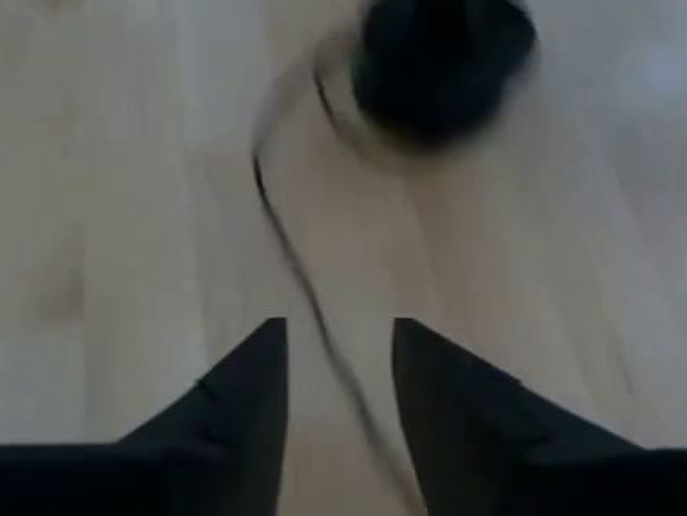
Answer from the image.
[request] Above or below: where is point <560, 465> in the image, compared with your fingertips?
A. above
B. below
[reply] B. below
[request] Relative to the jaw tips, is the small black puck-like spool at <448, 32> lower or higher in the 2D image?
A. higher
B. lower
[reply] A. higher
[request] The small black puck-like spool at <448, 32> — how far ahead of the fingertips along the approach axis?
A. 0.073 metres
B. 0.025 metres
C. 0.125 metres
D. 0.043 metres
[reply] C. 0.125 metres
